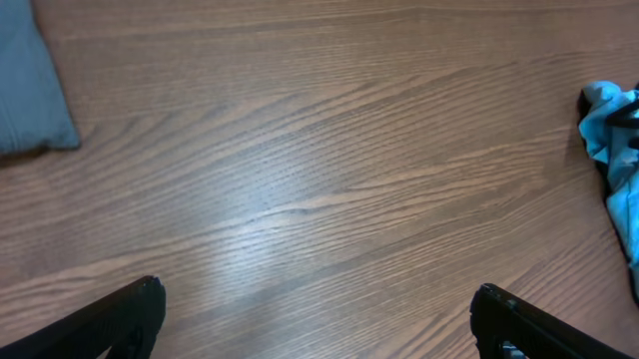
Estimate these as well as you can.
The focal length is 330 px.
the grey-blue cloth at (x=36, y=126) forward distance from tips along the gripper's pointing direction	17.1 cm.
gripper-frame in-plane end effector move to the grey-blue cloth at (x=36, y=126)	Left 22.0 cm, up 0.0 cm.
